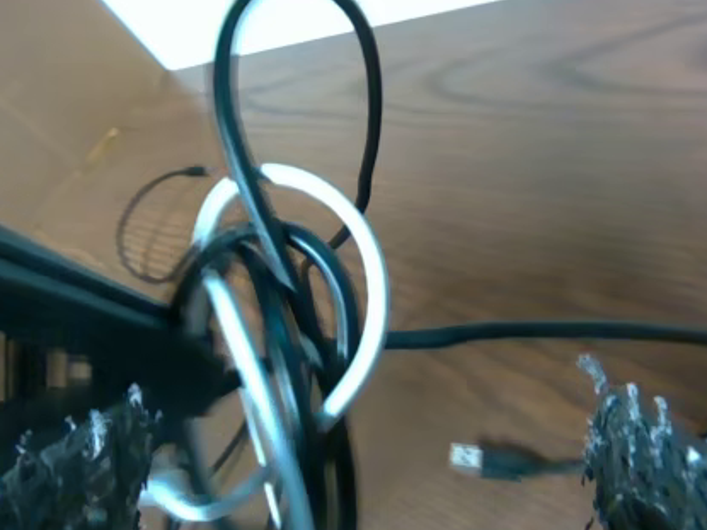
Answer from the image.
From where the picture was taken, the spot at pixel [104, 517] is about 7.6 cm away.
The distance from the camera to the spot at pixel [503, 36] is 44.8 cm.
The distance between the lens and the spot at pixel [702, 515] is 6.5 cm.
